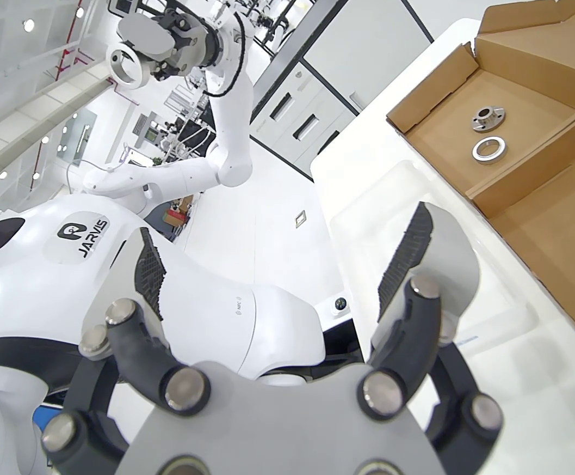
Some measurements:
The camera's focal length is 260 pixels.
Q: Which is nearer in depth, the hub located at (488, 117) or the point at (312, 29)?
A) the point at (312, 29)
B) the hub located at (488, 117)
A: B
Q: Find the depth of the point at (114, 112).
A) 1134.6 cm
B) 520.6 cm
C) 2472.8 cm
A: B
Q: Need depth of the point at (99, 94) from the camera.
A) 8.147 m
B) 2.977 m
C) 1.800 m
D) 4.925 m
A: D
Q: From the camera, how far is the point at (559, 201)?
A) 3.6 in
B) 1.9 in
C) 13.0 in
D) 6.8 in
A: C
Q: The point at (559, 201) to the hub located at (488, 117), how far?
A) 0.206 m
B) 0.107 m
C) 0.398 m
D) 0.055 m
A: A
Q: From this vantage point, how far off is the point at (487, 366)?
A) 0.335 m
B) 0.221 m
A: A
